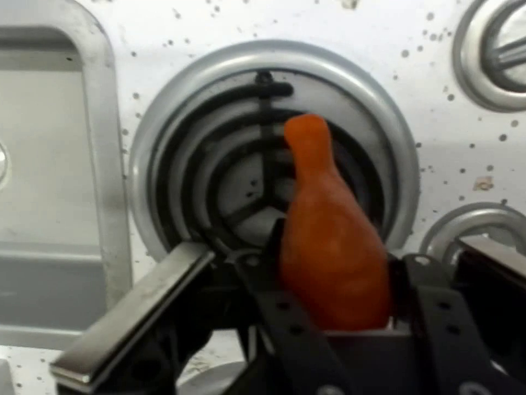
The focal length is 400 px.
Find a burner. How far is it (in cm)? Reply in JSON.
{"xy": [211, 185], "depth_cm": 17.8}
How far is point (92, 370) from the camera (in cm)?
8.2
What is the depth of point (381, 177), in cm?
16.4
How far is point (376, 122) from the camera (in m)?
0.156
